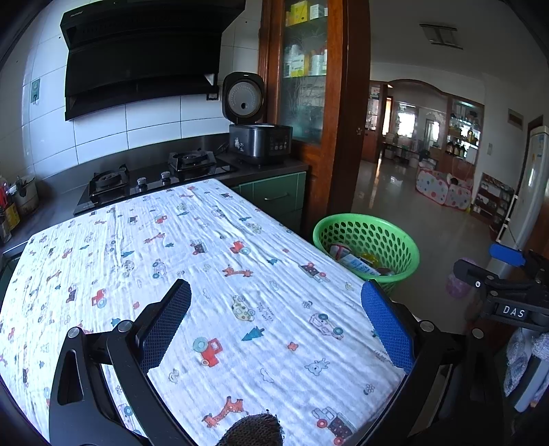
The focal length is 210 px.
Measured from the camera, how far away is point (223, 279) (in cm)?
32.1

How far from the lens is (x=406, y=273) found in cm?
35.9

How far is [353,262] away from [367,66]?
103.1 centimetres

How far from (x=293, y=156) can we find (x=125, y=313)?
1111mm

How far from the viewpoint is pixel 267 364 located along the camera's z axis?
20.2 centimetres

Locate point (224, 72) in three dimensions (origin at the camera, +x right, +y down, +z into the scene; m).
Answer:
(-0.317, -0.904, 1.026)

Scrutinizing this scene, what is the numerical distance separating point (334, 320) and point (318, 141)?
984 mm

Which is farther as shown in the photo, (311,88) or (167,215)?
(311,88)

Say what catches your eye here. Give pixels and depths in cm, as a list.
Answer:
- rice cooker (257, 137): 88.4 cm
- cartoon-print tablecloth (172, 247): 38.3 cm
- gas hob (154, 178): 80.1 cm

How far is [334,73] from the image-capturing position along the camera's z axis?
2.575 feet

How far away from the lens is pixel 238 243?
0.407m

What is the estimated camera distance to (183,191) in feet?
2.084

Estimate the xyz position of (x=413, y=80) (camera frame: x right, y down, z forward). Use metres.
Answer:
(2.968, -3.041, 3.085)

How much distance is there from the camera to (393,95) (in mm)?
3957

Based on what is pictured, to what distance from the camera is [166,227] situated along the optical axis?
0.444m

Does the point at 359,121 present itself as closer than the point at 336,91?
No

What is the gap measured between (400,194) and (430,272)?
1.900 m

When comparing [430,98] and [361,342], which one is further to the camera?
[430,98]
